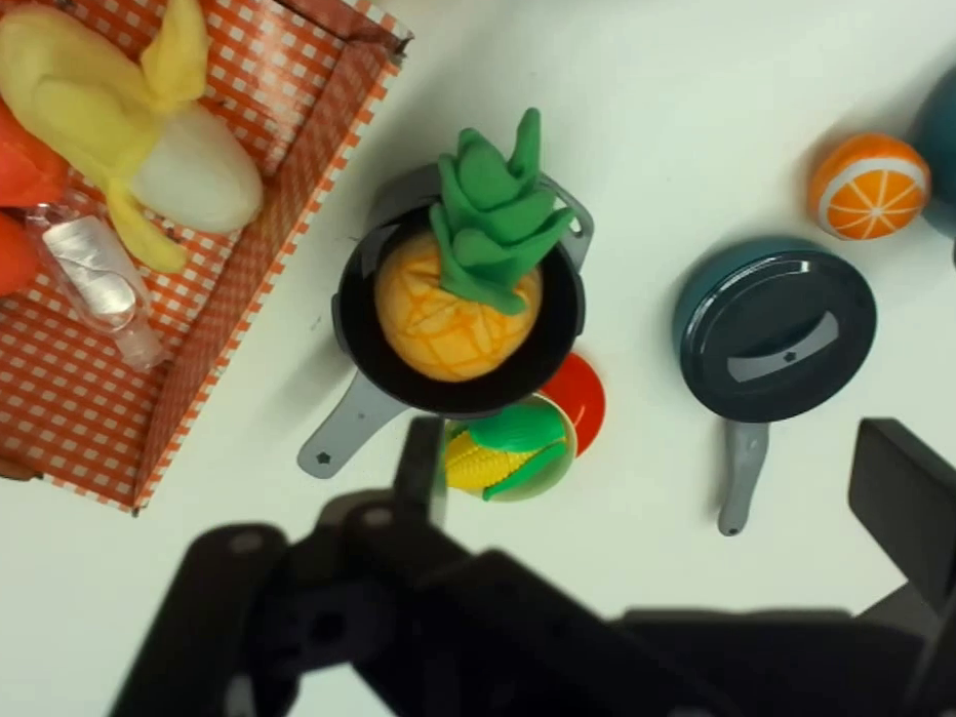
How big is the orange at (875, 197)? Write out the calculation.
Actual span ≈ 5.3 cm
Edge pixels: (836, 151), (901, 228)
Apparent span = √((901 − 836)² + (228 − 151)²) = 101 px
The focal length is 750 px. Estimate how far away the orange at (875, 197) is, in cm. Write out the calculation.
Depth = focal length × actual span ÷ apparent span = 750 × 5.3 ÷ 101 = 39.4 cm
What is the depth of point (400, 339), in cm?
34.2
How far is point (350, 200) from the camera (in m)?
0.403
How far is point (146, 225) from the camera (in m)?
0.337
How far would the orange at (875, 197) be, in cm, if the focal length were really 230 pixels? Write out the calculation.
Depth = focal length × actual span ÷ apparent span = 230 × 5.3 ÷ 101 = 12.1 cm
